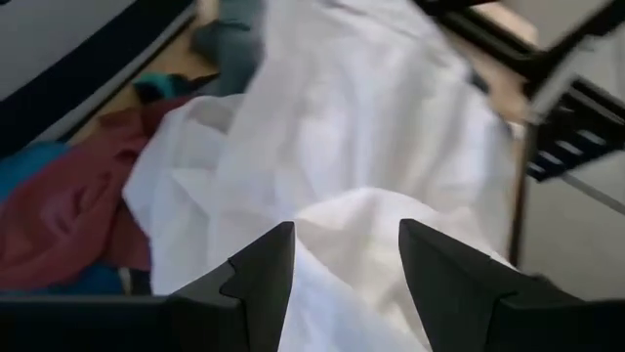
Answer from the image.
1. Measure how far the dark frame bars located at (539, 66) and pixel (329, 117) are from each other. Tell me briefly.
Approximately 0.555 m.
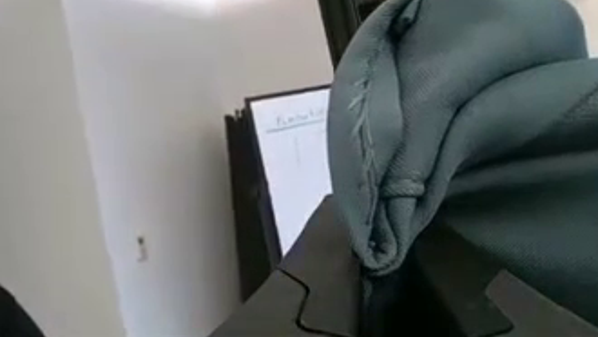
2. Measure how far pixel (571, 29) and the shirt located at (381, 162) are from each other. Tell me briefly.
Approximately 0.046 m.
